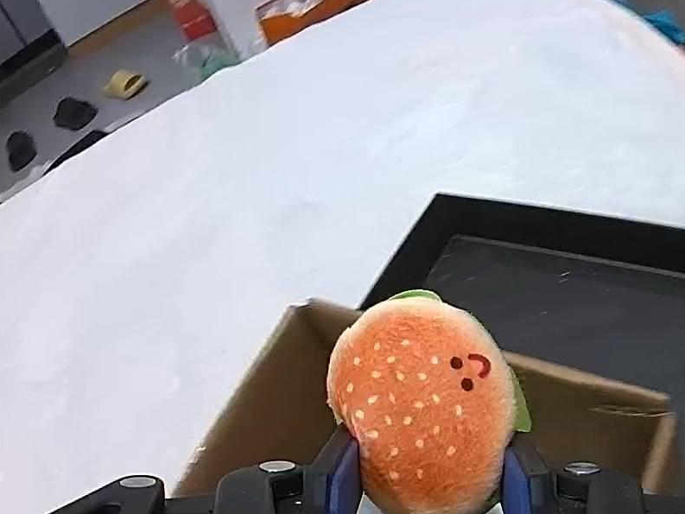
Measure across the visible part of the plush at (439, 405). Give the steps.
Real size ≈ 3.4 cm
Edge pixels: (356, 439), (514, 376)
Size in the image = √((514 − 356)² + (439 − 376)²) = 170 px
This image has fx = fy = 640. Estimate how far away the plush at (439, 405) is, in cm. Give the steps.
Depth = focal length × real size / size in the image = 640 × 3.4 / 170 = 12.8 cm
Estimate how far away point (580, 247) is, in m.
0.35
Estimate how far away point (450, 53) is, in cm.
55.5
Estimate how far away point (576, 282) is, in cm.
34.9
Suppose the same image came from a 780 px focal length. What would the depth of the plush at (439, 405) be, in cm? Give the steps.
Depth = focal length × real size / size in the image = 780 × 3.4 / 170 = 15.6 cm
